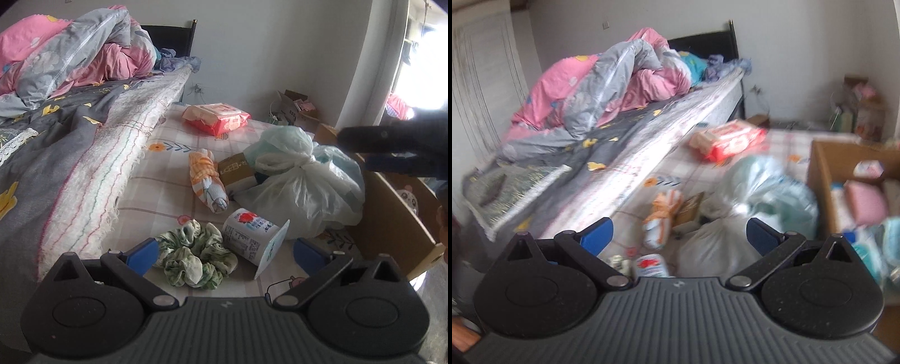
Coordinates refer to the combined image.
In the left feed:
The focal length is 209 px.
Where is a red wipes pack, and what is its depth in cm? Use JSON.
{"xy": [216, 119], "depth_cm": 51.1}
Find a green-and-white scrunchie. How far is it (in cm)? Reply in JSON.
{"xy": [193, 256], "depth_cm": 20.3}
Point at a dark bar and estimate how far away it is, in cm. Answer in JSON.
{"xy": [392, 145], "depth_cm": 11.0}
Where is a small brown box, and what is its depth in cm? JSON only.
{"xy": [235, 168], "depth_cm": 35.2}
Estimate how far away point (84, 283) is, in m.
0.059
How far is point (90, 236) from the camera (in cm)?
15.7
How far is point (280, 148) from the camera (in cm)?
33.3
